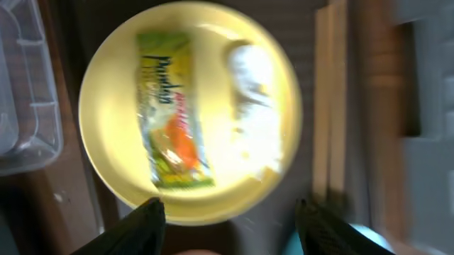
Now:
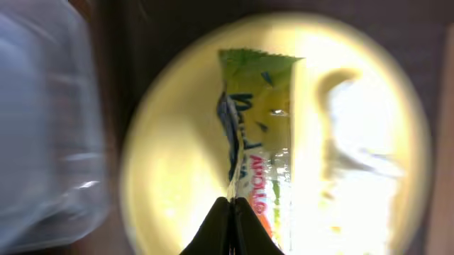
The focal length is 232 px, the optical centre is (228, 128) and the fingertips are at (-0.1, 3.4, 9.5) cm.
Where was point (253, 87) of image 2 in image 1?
[169, 52]
